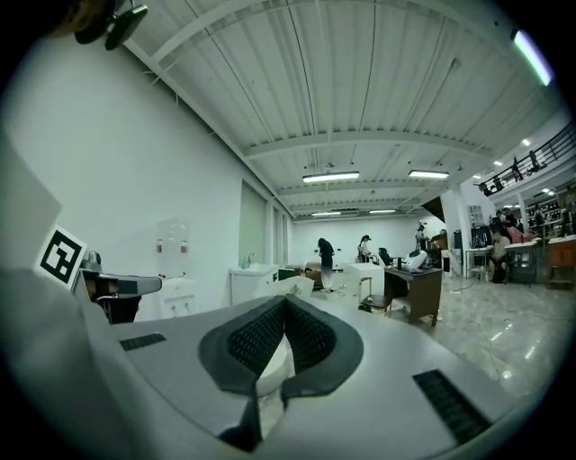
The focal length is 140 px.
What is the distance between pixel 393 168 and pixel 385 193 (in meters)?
1.65

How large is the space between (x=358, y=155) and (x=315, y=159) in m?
0.88

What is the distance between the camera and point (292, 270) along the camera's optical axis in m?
3.02

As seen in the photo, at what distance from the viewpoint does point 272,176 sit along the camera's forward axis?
322.5cm

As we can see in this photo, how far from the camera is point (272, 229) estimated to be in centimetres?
386.2

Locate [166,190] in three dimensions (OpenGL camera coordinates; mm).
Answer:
(-1133, 345, -1026)

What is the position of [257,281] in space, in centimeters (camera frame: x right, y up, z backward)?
(-39.1, -78.1, -179.9)

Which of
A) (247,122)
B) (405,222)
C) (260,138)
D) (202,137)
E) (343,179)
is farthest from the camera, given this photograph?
(405,222)

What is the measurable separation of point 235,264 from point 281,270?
1250mm

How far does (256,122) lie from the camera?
1.65 meters

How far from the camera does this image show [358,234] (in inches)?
202.16

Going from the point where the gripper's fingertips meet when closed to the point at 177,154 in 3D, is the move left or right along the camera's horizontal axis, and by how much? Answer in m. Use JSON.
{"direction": "left", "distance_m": 1.137}

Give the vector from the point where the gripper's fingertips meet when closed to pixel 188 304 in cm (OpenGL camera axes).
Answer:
(-73.6, -54.6, -71.3)

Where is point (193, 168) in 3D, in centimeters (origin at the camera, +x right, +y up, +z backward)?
(-108.2, 67.5, -133.3)

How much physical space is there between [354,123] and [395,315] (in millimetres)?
2959

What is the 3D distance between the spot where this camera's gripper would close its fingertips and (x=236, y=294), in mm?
2097

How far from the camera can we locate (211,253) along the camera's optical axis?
1.58 meters

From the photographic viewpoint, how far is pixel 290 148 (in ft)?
6.46

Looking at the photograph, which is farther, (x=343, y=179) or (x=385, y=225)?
(x=385, y=225)

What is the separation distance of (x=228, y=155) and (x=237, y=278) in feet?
6.42

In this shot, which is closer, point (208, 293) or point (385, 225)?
point (208, 293)

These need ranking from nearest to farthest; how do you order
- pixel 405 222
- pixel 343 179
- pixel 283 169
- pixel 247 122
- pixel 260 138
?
pixel 247 122 → pixel 260 138 → pixel 283 169 → pixel 343 179 → pixel 405 222

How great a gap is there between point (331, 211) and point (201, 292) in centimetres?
486.7

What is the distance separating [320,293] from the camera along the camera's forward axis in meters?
3.03

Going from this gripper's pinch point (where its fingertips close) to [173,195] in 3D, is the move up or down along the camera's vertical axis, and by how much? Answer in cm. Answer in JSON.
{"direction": "up", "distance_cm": 35.7}

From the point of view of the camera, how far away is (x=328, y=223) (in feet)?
18.12

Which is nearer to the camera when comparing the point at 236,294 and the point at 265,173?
the point at 236,294
